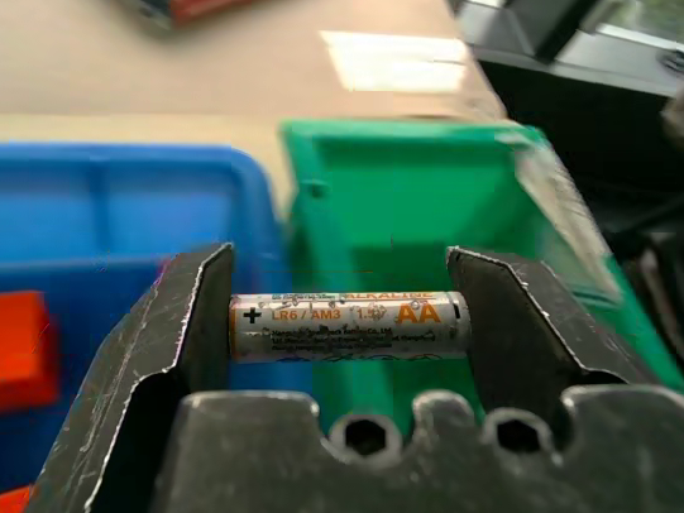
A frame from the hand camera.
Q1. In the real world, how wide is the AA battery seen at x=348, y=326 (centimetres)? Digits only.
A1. 1.3

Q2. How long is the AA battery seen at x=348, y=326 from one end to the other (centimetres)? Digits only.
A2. 4.6

